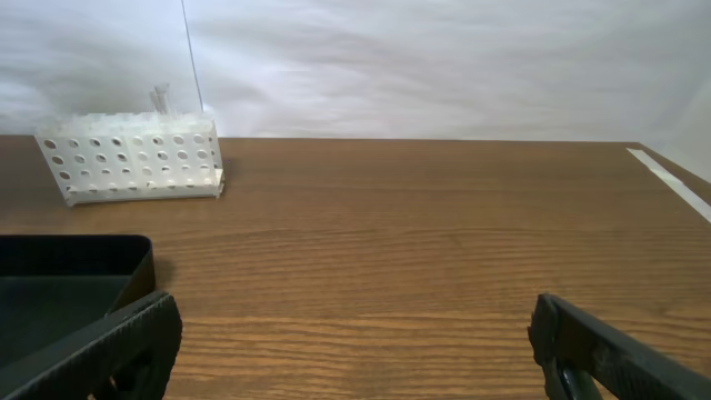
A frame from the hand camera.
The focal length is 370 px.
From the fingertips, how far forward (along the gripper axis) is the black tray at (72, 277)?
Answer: 183 mm.
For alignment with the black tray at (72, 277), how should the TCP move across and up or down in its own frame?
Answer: Left by 263 mm; down by 144 mm.
